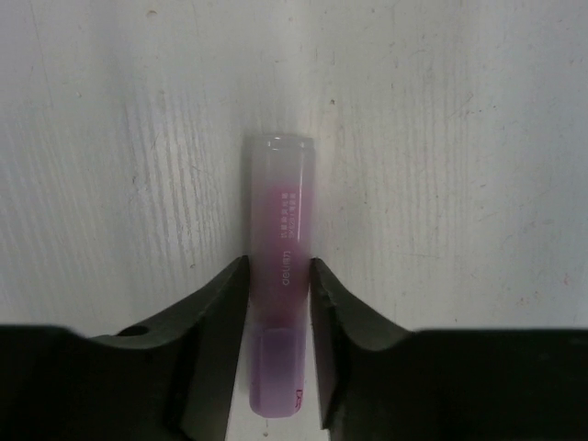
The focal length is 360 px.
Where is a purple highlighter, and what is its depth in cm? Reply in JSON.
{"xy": [282, 158], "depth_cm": 13.1}
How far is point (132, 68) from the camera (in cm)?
12.9
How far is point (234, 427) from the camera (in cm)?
16.8
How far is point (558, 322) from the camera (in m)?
0.165
